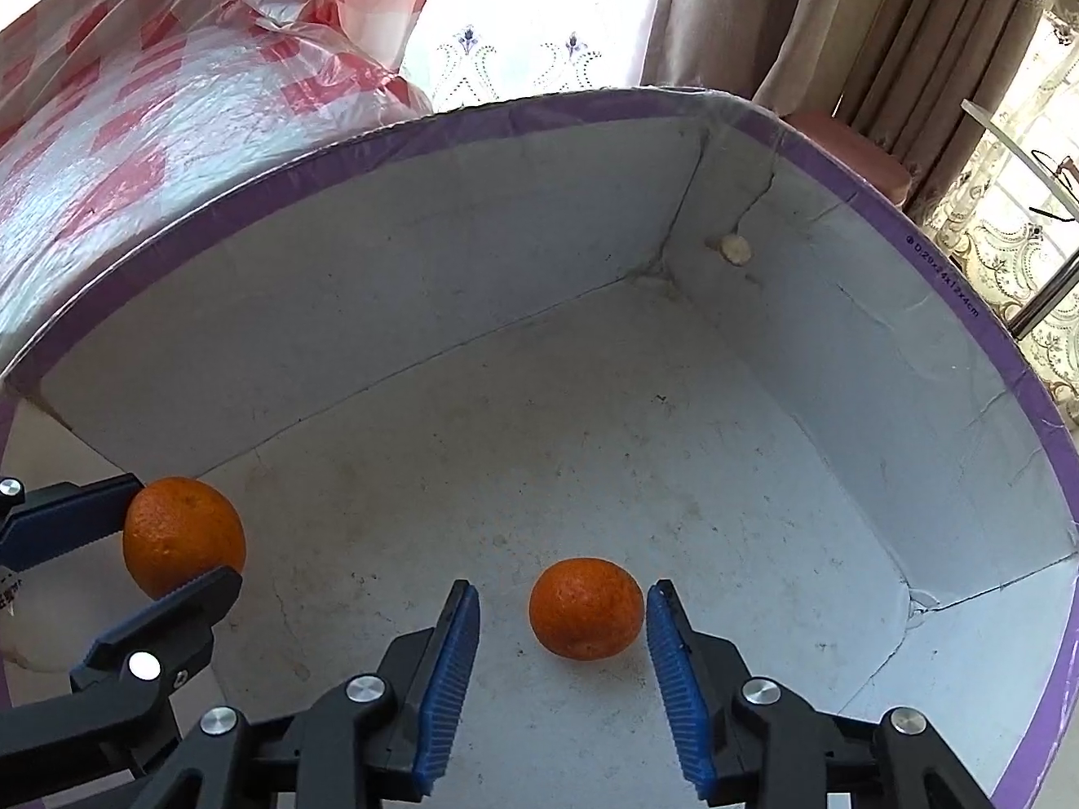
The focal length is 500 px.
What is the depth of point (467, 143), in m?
0.142
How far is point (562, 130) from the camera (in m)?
0.153
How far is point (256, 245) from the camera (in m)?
0.126
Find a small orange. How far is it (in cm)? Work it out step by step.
Position in the image: (585, 607)
Edges: (586, 558), (586, 660)
Size in pixels = 660 - 558 = 102 px
Actual size ≈ 3.4 cm
Distance from the camera = focal length × actual size / size in pixels = 500 × 3.4 / 102 = 16.7 cm
